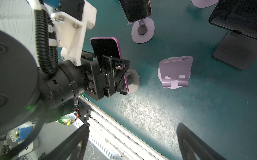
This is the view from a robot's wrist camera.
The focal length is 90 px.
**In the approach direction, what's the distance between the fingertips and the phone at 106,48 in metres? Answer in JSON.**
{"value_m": 0.133}

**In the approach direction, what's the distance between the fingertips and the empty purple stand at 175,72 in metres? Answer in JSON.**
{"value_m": 0.114}

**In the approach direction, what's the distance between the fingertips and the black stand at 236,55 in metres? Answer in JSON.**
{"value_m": 0.141}

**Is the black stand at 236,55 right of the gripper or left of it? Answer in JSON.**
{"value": "right"}

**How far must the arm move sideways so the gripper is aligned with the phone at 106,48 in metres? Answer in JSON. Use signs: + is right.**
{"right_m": -0.052}

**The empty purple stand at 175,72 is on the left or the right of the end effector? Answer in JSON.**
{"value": "right"}

